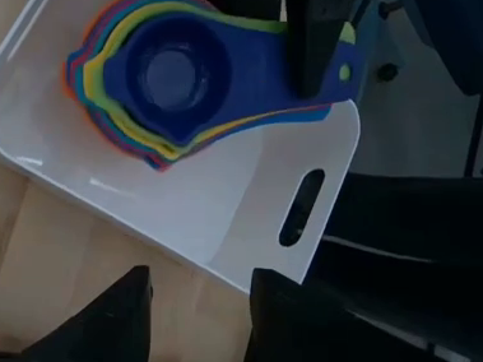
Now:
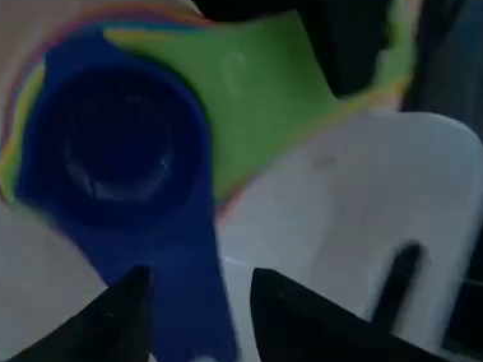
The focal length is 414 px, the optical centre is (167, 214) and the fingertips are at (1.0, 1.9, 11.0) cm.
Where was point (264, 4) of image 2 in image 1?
[255, 10]
